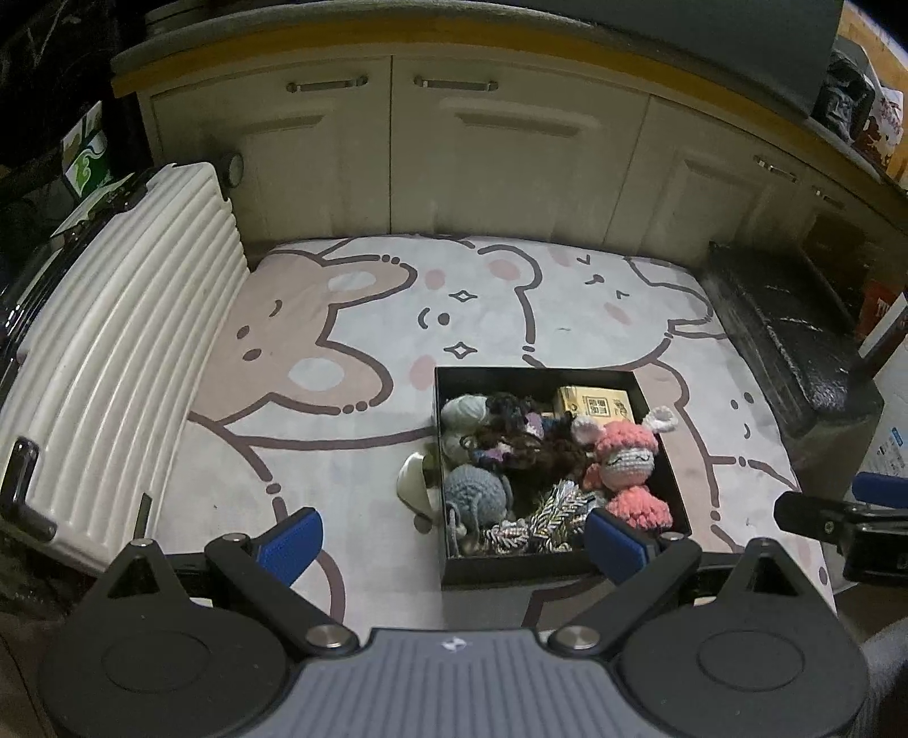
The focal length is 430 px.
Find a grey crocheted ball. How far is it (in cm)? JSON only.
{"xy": [480, 498], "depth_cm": 30.7}
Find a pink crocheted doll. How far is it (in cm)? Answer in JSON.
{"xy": [625, 449], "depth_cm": 31.8}
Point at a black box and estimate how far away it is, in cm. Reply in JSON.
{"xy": [540, 385], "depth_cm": 39.0}
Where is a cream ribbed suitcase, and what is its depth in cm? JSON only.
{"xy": [112, 329], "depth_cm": 27.0}
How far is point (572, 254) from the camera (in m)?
0.591
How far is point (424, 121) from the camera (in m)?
0.445
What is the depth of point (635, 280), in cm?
58.3
